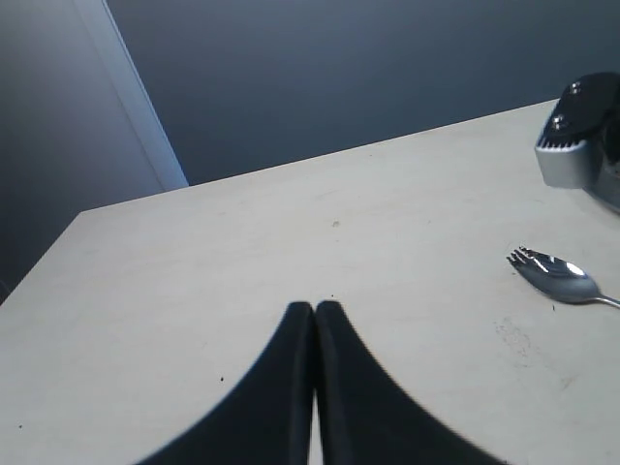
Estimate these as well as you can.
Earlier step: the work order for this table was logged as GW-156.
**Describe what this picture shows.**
A mostly empty pale tabletop has a shiny metal utensil with short tines at the right, a partly visible black and grey object above it, and a dark pointed gripper at the bottom.

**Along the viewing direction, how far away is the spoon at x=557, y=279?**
Estimated at 372 mm.

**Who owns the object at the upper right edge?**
Can't tell from the photo.

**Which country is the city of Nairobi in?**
Kenya.

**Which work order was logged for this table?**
The work order logged was GW-156.

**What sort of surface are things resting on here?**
They are on a flat, pale surface with a few small dark marks.

